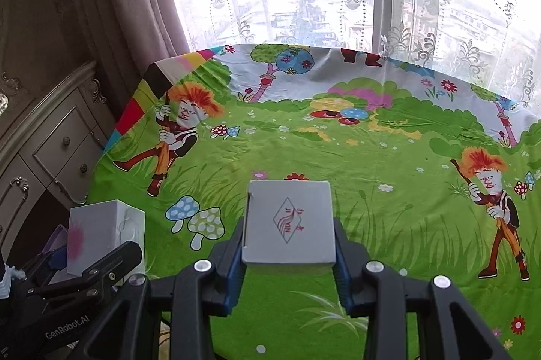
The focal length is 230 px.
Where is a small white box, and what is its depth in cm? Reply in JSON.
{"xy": [289, 224], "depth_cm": 9.6}
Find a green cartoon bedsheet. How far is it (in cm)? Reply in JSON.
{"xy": [445, 177], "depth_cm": 30.4}
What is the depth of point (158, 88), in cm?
40.2
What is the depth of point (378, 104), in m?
0.447
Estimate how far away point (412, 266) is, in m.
0.223
